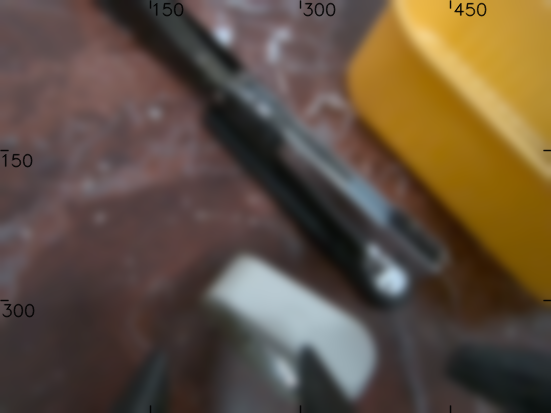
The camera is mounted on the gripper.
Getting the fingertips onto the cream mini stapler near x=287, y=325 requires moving 2 cm to the right, 0 cm up and 1 cm forward.
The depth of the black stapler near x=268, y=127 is 16 cm.
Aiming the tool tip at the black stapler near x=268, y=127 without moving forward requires 2 cm to the right and 5 cm up.
